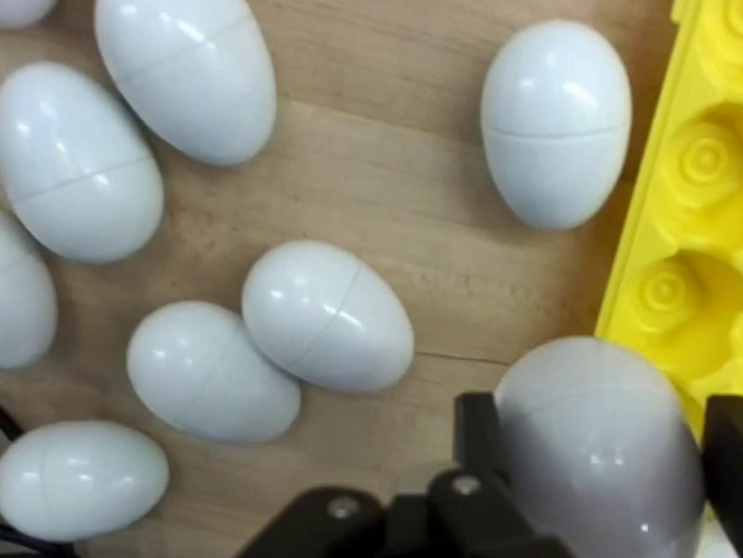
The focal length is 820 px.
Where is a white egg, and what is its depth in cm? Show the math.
Location: (76, 163)
Edge pixels: (7, 196), (139, 130)
Size in pixels = √((139 − 7)² + (196 − 130)²) = 148 px
True size ≈ 4.3 cm
Depth = focal length × true size ÷ size in pixels = 820 × 4.3 ÷ 148 = 23.8 cm
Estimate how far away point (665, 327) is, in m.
0.290
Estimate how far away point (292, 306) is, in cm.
25.9
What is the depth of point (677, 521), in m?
0.157
